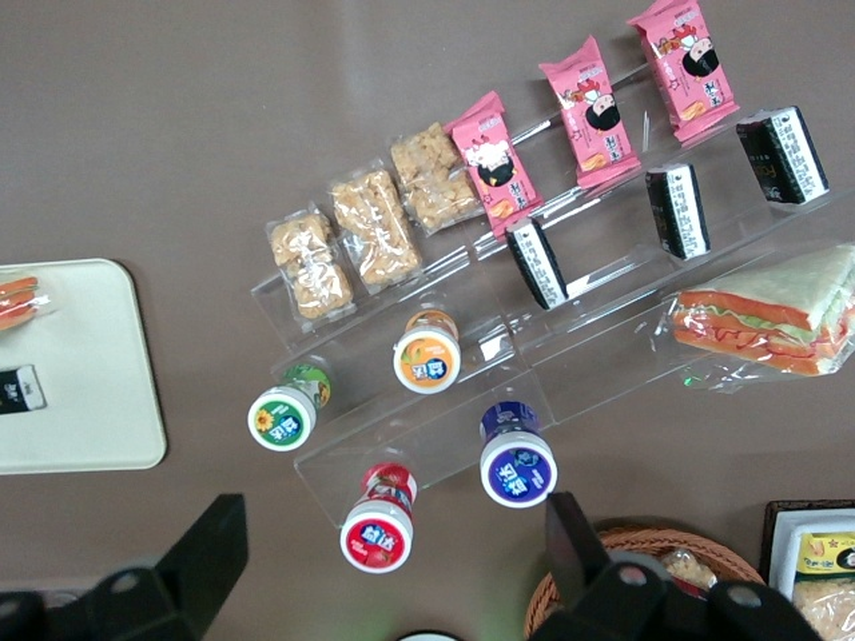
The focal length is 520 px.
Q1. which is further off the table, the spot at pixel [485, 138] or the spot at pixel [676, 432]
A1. the spot at pixel [485, 138]

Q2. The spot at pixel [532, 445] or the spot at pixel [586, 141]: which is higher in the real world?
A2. the spot at pixel [532, 445]

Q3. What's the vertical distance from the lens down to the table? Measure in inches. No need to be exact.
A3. 22 inches

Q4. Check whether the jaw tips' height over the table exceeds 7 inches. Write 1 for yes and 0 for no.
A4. 1

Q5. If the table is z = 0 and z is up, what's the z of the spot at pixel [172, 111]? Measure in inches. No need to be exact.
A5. 0 inches

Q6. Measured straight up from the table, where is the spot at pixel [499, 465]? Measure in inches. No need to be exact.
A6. 9 inches

